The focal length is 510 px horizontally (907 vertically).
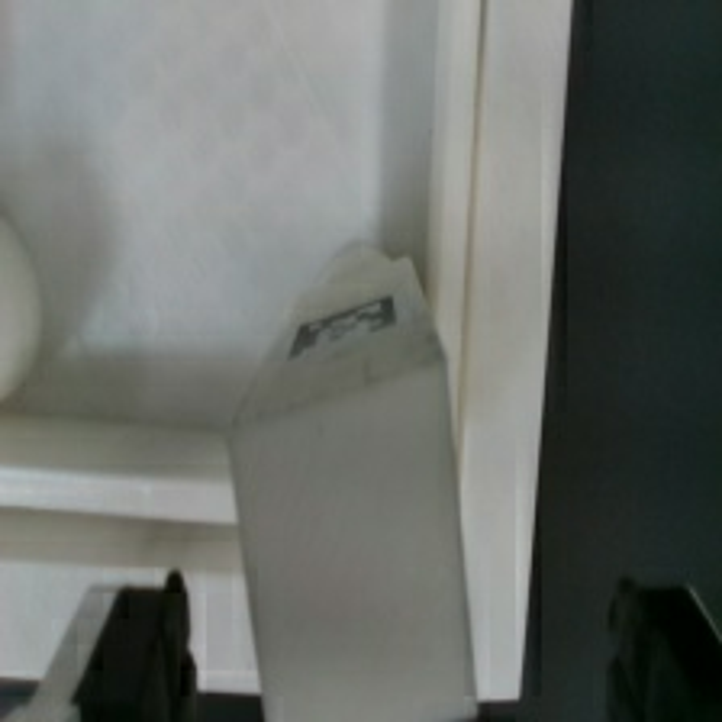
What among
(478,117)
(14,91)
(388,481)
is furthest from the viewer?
(14,91)

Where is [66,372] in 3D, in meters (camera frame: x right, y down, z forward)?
(-0.091, 0.003, 0.156)

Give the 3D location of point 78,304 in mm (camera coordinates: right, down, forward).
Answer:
(-86, -9, 154)

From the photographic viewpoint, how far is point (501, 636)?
0.464ft

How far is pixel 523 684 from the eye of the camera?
175 millimetres

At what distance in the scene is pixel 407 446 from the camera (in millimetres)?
67

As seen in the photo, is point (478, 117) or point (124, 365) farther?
point (124, 365)

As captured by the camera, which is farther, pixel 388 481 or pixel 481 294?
pixel 481 294

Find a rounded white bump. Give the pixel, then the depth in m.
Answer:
[14,307], 0.141 m

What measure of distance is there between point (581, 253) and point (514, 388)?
1.72 inches

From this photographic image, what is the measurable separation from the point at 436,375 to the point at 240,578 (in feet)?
0.295

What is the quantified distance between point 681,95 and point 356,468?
0.138 m

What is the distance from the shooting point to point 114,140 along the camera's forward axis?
0.148 metres

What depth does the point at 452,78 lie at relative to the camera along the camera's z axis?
0.122 metres

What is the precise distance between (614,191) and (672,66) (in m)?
0.026

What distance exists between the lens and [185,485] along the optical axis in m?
0.134

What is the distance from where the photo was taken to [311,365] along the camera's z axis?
0.080 metres

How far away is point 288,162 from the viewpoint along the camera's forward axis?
15.0 centimetres
